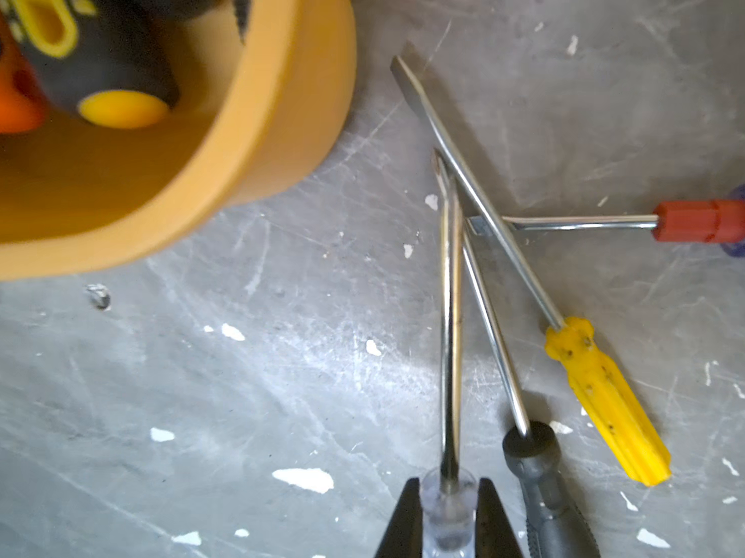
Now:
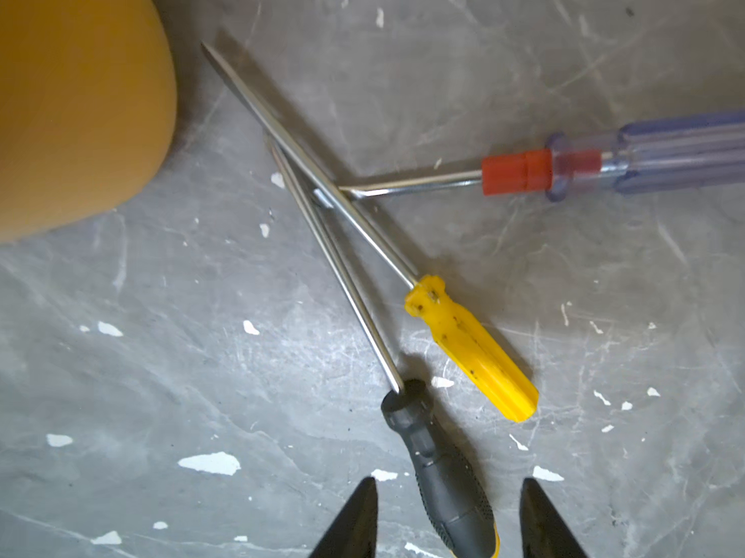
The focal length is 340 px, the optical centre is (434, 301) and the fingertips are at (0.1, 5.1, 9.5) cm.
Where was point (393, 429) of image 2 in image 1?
[516, 475]
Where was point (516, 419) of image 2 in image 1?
[647, 482]
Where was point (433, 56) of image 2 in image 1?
[621, 89]
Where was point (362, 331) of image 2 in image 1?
[490, 366]
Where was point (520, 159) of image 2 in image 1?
[712, 208]
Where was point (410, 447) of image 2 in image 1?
[529, 495]
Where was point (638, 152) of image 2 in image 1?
out of view
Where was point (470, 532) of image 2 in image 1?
out of view
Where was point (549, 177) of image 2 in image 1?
[744, 231]
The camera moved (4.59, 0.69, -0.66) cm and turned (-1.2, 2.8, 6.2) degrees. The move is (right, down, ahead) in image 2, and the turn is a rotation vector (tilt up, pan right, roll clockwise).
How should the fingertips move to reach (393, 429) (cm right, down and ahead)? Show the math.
In image 1: (516, 475)
Lens distortion: small
With the camera's turn undone = (516, 475) rotated by (1.2, -2.8, -6.2) degrees = (515, 455)
Parallax in x = 515 - 393 = 122 px
Pixels from centre = 515 - 434 = 81 px
Depth = (focal length * move right - pixels from centre * move ahead) / parallax = (340 * 4.59 - 81 * (-0.66)) / 122 = (1560.6 - (-53.46)) / 122 = 1614.06 / 122 = 13.2 cm
Right of the camera ~ -1.6 cm
Down from the camera ~ 4.7 cm
Offset = (right, down, depth) - fingertips = (-1.6, 4.7, 13.2) - (0.1, 5.1, 9.5) = (-1.7, -0.4, 3.7) cm
Between the fingers? no
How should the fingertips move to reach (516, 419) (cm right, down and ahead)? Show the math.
In image 1: (647, 482)
Lens distortion: small
With the camera's turn undone = (647, 482) rotated by (1.2, -2.8, -6.2) degrees = (640, 446)
Parallax in x = 640 - 516 = 124 px
Pixels from centre = 640 - 434 = 206 px
Depth = (focal length * move right - pixels from centre * move ahead) / parallax = (340 * 4.59 - 206 * (-0.66)) / 124 = (1560.6 - (-135.96)) / 124 = 1696.56 / 124 = 13.7 cm
Right of the camera ~ 3.3 cm
Down from the camera ~ 4.4 cm
Offset = (right, down, depth) - fingertips = (3.3, 4.4, 13.7) - (0.1, 5.1, 9.5) = (3.2, -0.7, 4.2) cm
Between the fingers? no
